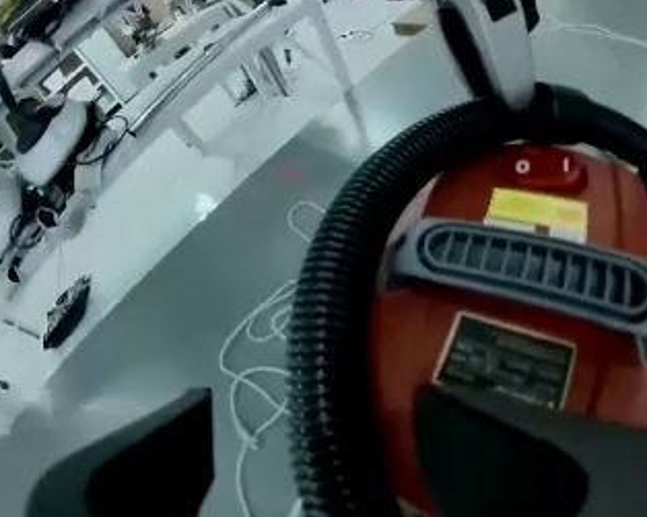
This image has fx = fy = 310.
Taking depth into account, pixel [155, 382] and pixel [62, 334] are 33.7 in apart.
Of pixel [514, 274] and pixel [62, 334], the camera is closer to pixel [514, 274].
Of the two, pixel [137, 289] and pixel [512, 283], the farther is pixel [137, 289].
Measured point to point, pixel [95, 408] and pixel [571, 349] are 42.4 in apart.
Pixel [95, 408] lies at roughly 29.3 in from the camera.
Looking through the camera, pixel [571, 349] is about 4.9 in away.
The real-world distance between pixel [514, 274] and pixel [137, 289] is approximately 43.4 in.
